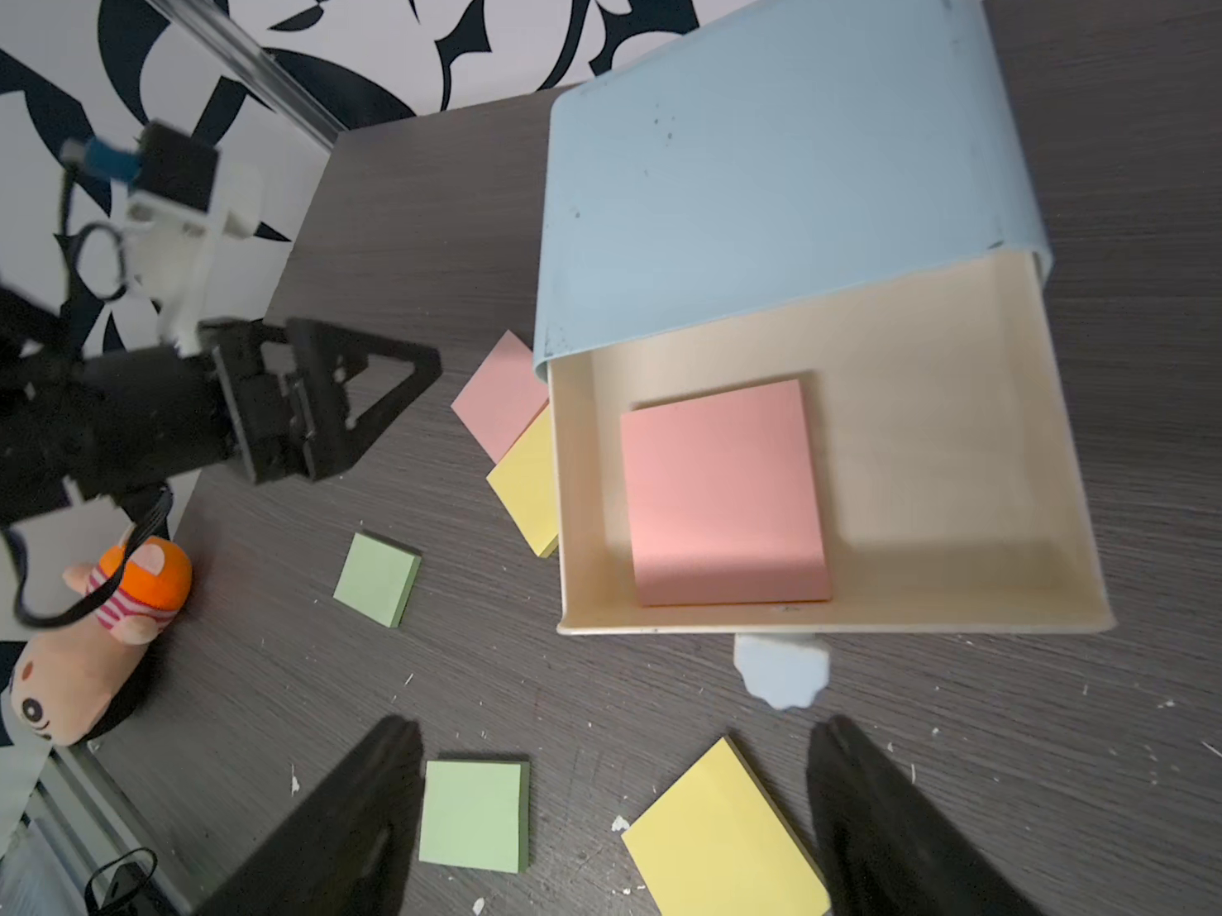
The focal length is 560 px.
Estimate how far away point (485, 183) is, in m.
0.558
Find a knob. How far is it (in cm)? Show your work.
Location: (782, 673)
Endpoints: (738, 671), (830, 673)
Size in pixels = √((830 − 738)² + (673 − 671)²) = 92 px
Real size ≈ 2.8 cm
Distance from the camera = focal length × real size / size in pixels = 560 × 2.8 / 92 = 17.0 cm
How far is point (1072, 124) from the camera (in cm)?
31.4
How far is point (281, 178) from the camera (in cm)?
71.9
